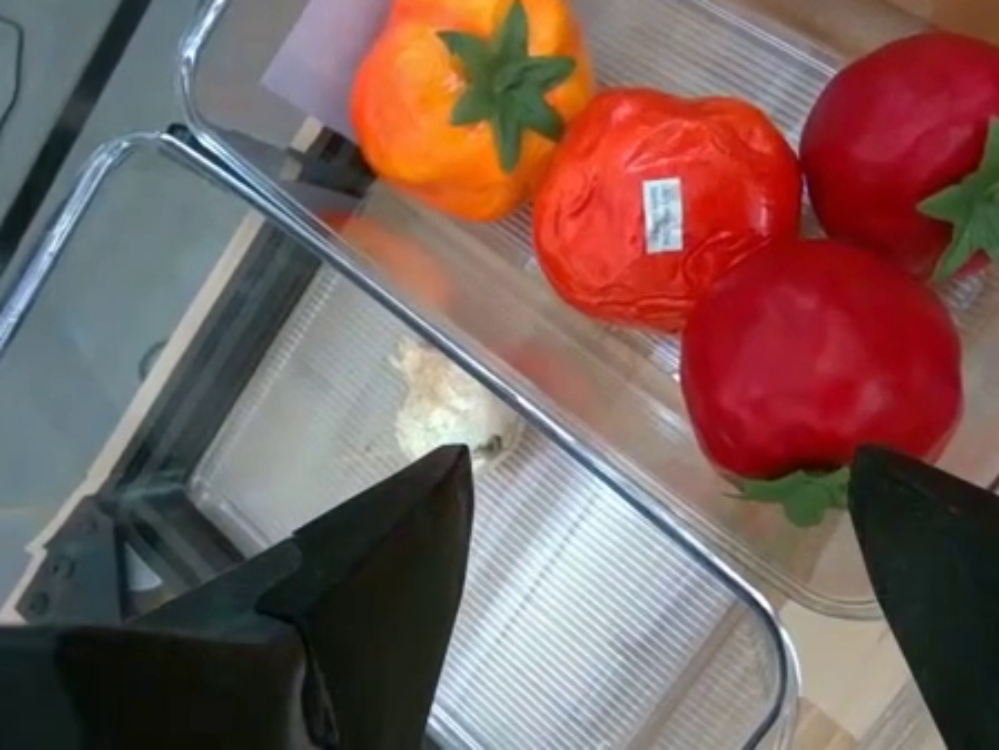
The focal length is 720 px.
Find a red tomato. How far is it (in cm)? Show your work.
Position in the image: (668, 194)
Endpoints: (537, 198), (796, 225)
Size in the image = sqrt((796 - 537)^2 + (225 - 198)^2) = 260 px
Actual size: about 7.5 cm
Depth = focal length * actual size / size in the image = 720 * 7.5 / 260 = 20.8 cm
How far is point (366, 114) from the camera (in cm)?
22.5
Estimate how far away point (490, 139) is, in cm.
21.9
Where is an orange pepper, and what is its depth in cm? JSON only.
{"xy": [470, 92], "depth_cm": 21.1}
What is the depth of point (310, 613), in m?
0.06
